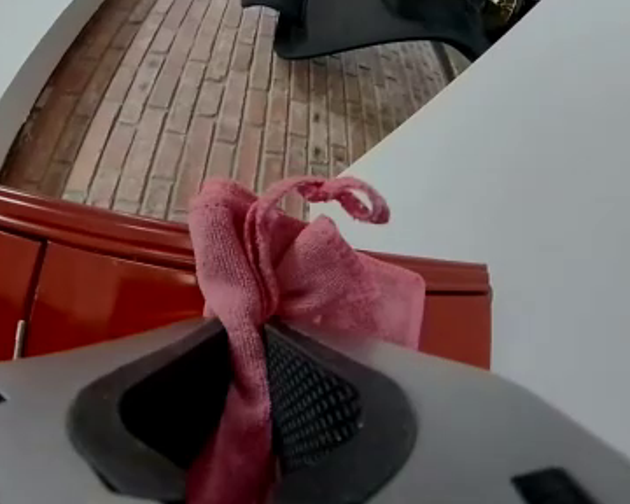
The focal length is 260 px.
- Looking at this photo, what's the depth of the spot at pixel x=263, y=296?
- approximately 108 mm
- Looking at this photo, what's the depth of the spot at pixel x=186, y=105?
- approximately 509 mm
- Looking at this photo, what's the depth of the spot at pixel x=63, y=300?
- approximately 88 mm
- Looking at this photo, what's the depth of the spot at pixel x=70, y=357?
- approximately 57 mm
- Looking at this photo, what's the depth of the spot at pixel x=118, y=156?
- approximately 431 mm
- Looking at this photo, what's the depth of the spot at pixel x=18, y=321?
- approximately 76 mm
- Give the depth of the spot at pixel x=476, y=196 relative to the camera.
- approximately 244 mm
